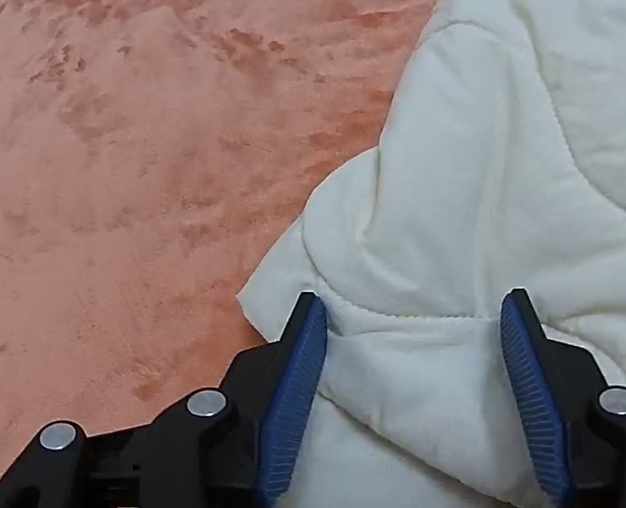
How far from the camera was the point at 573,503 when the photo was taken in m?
0.064

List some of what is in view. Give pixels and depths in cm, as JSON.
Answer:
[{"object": "orange bedspread", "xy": [115, 124], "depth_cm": 23.2}]

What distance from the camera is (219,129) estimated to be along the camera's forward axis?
217mm

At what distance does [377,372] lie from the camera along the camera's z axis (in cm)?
12.8

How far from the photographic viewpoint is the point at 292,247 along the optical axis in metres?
0.158

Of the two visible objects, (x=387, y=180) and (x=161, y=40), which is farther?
(x=161, y=40)

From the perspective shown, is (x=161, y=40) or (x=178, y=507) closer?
(x=178, y=507)

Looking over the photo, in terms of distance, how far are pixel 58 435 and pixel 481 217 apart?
0.119 m

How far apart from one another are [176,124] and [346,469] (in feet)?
0.541

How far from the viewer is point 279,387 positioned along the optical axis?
3.61 inches

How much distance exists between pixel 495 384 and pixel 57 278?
0.535 feet

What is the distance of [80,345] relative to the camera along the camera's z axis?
17.4cm

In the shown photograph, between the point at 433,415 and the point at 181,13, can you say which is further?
the point at 181,13

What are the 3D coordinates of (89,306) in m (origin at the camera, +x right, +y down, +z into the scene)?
(-0.083, 0.022, 0.182)

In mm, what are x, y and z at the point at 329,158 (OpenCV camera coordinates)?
(6, -36, 198)

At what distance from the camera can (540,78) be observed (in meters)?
0.143

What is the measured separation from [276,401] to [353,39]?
196 millimetres

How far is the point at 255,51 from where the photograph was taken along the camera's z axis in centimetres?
24.3
